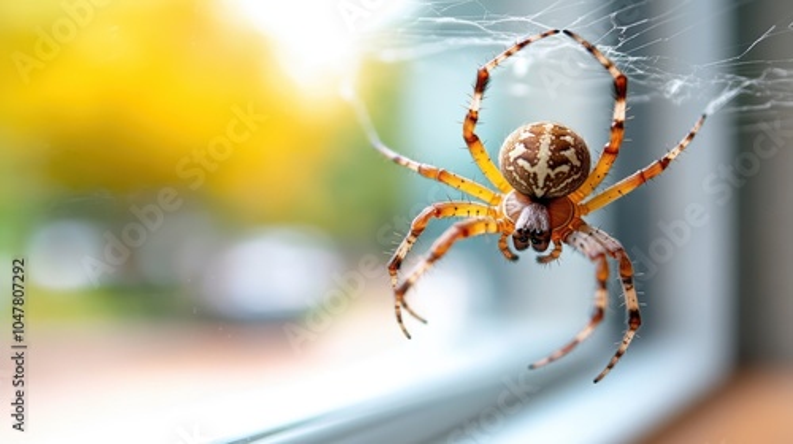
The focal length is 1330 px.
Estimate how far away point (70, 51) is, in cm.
15.0
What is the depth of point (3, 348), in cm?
13.7
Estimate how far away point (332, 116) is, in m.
0.202
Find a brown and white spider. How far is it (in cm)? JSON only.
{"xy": [536, 199], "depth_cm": 14.3}
